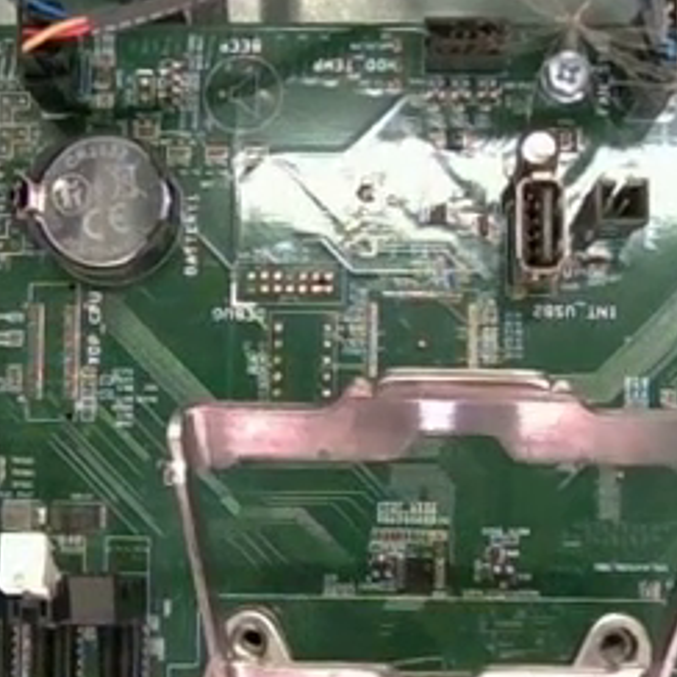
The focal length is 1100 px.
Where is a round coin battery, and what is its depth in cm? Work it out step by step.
Position in the image: (109, 203)
Edge pixels: (47, 151), (159, 263)
Span in the image = sqrt((159 - 47)^2 + (263 - 151)^2) = 158 px
Actual span: about 2.4 cm
Distance = focal length * actual span / span in the image = 1100 * 2.4 / 158 = 16.7 cm
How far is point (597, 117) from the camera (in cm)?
16.9
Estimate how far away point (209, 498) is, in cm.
16.8
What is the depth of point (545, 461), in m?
0.166
